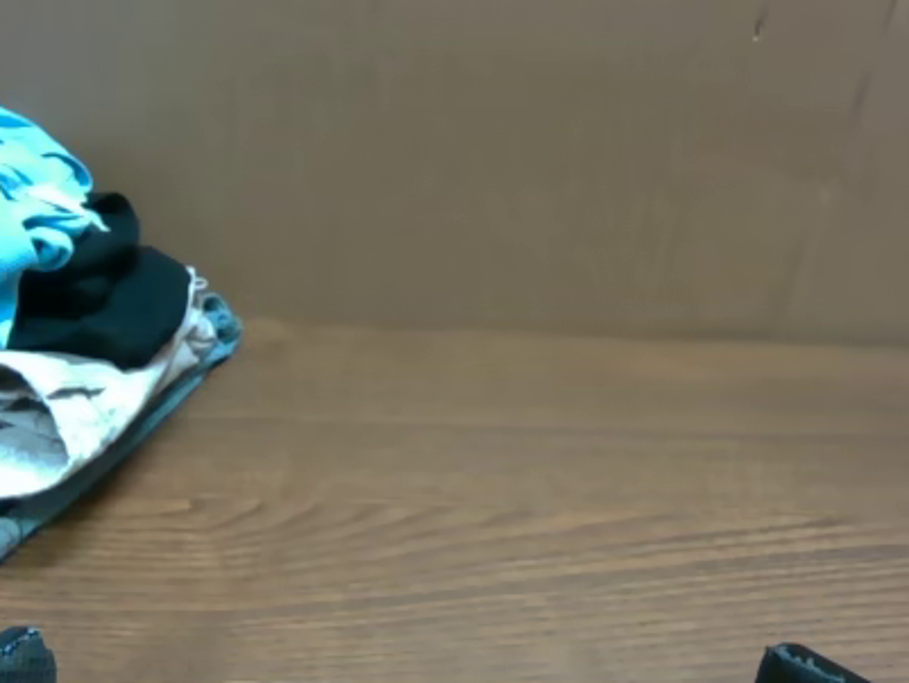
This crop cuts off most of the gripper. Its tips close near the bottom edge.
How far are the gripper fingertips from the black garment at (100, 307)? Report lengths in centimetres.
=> 35.9 cm
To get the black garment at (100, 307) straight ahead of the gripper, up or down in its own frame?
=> down
